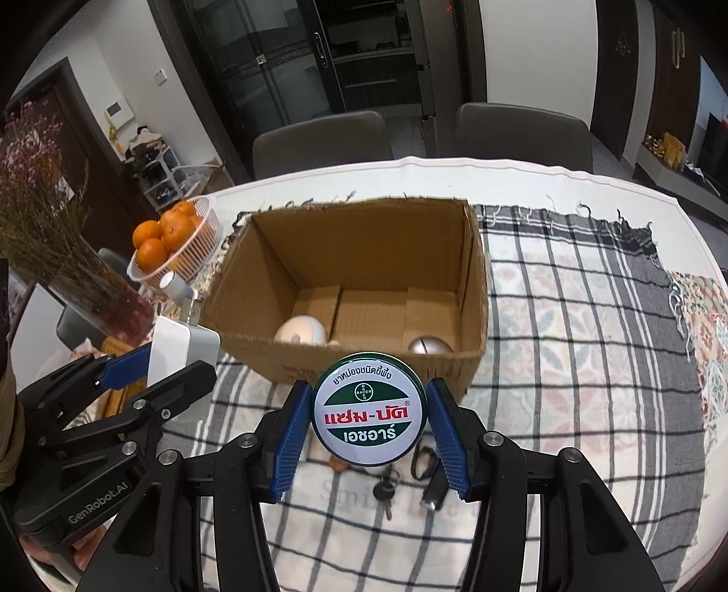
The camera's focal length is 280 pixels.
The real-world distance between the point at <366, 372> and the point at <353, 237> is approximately 208 mm.
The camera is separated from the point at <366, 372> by 108 mm.
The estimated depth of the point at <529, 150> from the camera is 498 mm.
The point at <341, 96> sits 1128 mm from the camera.
